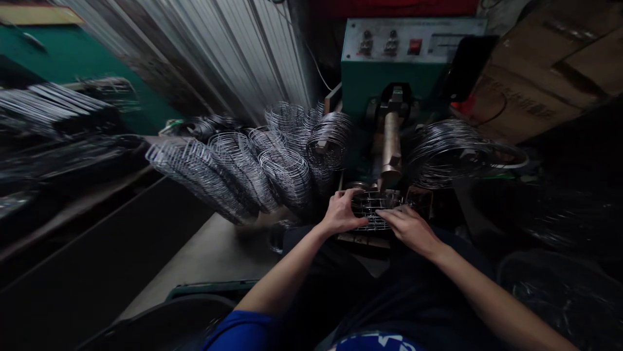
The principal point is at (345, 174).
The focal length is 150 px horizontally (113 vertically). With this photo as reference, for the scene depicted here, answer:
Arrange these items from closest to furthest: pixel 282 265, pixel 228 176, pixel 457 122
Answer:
pixel 282 265 < pixel 457 122 < pixel 228 176

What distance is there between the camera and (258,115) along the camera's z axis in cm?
135.2

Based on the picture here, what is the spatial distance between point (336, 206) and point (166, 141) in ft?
2.381

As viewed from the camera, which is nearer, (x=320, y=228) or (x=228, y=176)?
(x=320, y=228)

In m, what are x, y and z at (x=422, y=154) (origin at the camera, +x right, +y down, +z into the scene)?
(0.215, -0.076, 0.427)

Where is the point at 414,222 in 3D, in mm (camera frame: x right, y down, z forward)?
(133, 122, 296)

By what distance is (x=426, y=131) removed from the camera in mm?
487

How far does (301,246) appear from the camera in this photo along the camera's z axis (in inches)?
12.02

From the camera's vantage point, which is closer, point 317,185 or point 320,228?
point 320,228

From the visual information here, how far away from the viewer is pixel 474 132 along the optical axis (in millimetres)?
432

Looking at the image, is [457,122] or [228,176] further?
[228,176]

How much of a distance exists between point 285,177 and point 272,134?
309 mm

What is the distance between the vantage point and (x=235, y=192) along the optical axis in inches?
32.57

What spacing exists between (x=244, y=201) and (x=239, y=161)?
0.420m

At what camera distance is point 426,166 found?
51.5 centimetres

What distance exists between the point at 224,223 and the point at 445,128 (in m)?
1.353

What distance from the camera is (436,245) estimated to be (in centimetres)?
27.8

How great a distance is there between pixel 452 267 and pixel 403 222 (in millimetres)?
117

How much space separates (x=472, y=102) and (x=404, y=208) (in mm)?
802

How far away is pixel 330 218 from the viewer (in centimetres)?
33.5

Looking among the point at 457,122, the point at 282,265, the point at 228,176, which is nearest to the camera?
the point at 282,265

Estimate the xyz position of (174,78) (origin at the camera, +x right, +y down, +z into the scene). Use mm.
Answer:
(-1239, -928, 1106)

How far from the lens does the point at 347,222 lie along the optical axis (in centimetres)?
32.5
